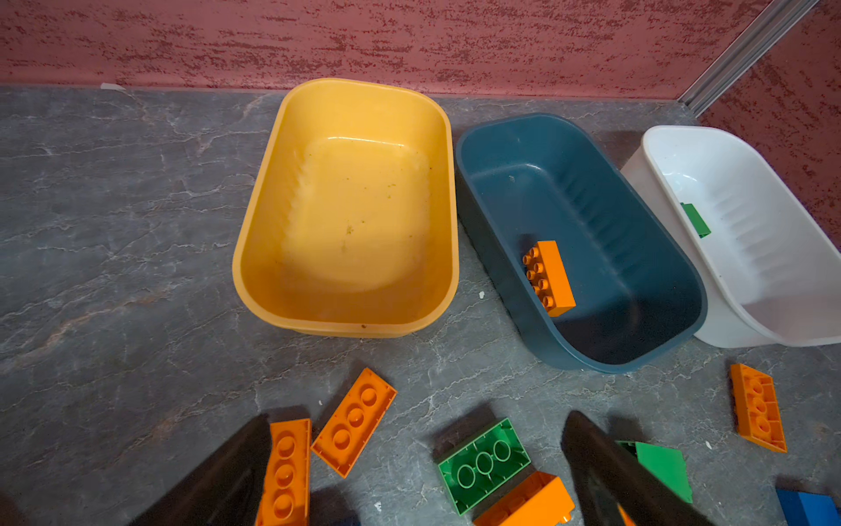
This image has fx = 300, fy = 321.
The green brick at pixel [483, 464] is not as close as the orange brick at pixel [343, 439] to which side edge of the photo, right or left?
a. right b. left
b
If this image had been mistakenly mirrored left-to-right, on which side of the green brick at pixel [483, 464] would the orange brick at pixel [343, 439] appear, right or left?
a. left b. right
b
